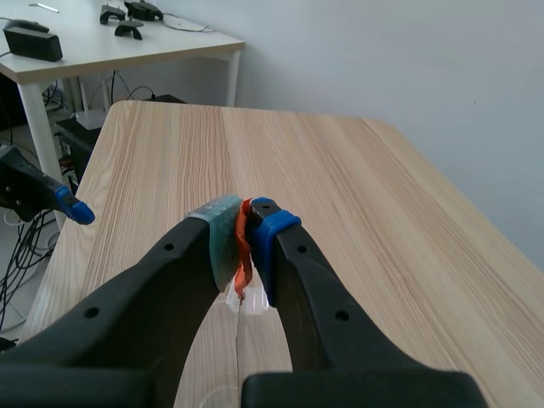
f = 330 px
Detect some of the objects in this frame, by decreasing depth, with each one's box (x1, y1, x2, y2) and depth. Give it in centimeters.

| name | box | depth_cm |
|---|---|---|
| black plastic part | [0, 74, 27, 143] | 175.4 |
| black plastic part | [144, 94, 187, 104] | 130.4 |
| black plastic part | [99, 5, 126, 25] | 101.4 |
| black plastic part | [56, 118, 101, 182] | 97.7 |
| black plastic part | [115, 20, 144, 40] | 94.8 |
| white table | [0, 0, 245, 182] | 84.3 |
| black plastic part | [3, 19, 49, 33] | 81.6 |
| black plastic part | [3, 27, 63, 62] | 70.3 |
| clear plastic piece | [187, 196, 241, 292] | 11.0 |
| black plastic part | [0, 218, 218, 406] | 7.1 |

